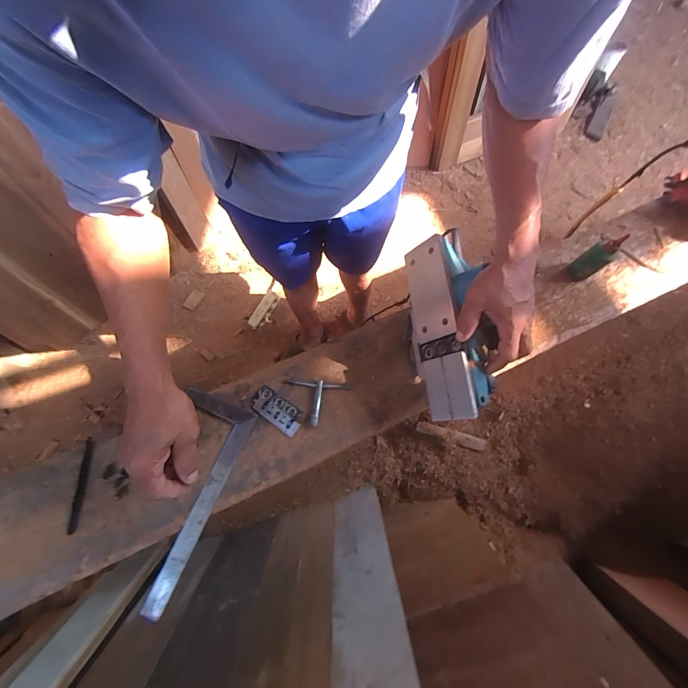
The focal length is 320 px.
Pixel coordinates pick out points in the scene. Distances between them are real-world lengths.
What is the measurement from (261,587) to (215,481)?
1.129ft

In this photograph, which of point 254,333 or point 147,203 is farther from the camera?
point 254,333

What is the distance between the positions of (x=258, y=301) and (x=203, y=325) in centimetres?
22.3

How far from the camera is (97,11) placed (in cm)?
17.0

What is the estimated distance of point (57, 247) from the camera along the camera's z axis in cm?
99.4

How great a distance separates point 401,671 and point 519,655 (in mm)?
174

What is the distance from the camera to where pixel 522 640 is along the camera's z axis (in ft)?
1.552

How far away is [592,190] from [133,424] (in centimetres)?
217.8

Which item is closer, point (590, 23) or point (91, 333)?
point (590, 23)

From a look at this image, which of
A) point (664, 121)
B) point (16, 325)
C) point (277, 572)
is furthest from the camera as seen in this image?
point (664, 121)

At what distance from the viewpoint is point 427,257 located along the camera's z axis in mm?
499

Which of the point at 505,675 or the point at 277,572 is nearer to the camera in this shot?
the point at 505,675

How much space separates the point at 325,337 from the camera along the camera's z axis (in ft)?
4.069

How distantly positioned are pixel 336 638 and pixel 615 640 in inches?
18.37

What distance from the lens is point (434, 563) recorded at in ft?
2.247

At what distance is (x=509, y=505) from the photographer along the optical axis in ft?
2.699

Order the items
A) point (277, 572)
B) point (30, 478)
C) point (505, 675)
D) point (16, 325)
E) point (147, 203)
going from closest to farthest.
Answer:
point (147, 203), point (505, 675), point (30, 478), point (277, 572), point (16, 325)

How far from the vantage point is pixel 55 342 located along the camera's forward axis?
119.2 centimetres

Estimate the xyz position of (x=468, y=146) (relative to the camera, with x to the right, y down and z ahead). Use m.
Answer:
(0.584, -0.927, 1.492)

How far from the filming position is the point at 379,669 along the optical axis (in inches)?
17.48

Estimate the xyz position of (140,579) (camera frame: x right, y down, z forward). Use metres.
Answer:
(-0.500, 0.580, 0.781)

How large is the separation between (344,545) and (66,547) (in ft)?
1.660

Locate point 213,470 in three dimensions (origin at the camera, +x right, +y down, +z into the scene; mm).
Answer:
(-205, 198, 498)
